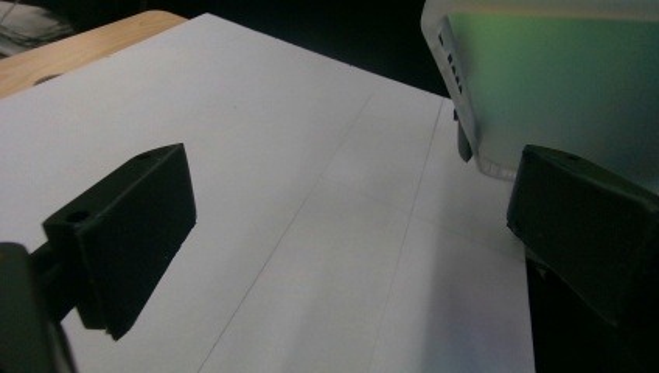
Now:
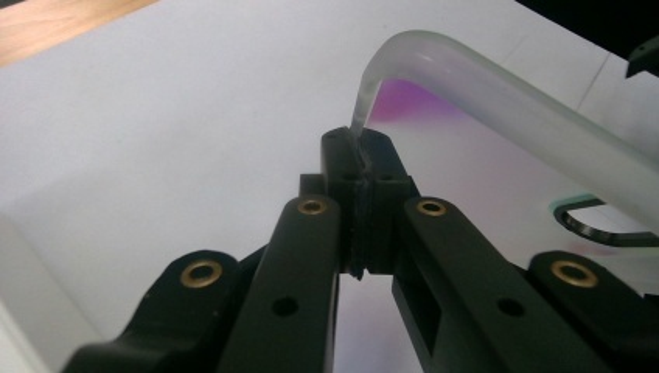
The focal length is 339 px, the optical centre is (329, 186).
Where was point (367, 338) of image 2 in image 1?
out of view
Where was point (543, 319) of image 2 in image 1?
on the gripper
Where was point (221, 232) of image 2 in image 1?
out of view
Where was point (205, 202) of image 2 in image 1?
out of view
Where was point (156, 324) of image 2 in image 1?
on the gripper
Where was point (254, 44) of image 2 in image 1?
[80, 150]
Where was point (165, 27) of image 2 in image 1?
out of view
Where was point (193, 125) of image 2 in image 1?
out of view
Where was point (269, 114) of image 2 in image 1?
hidden
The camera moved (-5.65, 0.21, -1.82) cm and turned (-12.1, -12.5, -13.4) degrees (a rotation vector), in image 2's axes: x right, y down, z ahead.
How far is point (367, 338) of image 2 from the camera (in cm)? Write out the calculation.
Same point in image 1: out of view, so can't triangulate
Depth by eye ≈ 21.5 cm
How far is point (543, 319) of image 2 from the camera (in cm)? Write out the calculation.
Same point in image 1: it moves with the camera, so can't triangulate
Depth by eye ≈ 5.1 cm
